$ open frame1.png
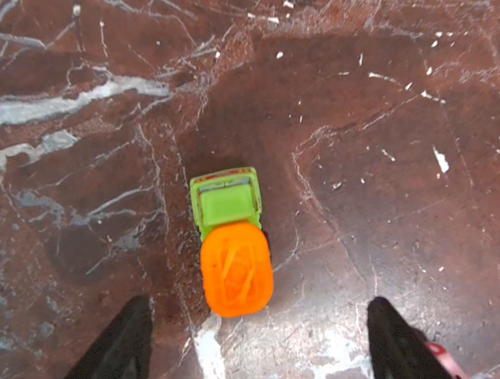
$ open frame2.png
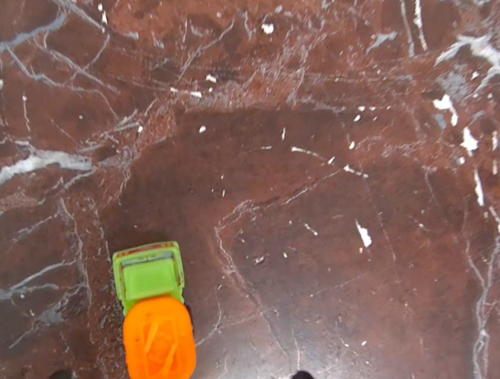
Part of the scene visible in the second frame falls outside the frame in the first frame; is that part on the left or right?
Right.
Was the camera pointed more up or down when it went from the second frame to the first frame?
Down.
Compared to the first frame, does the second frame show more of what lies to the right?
Yes.
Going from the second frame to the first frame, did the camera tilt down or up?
Down.
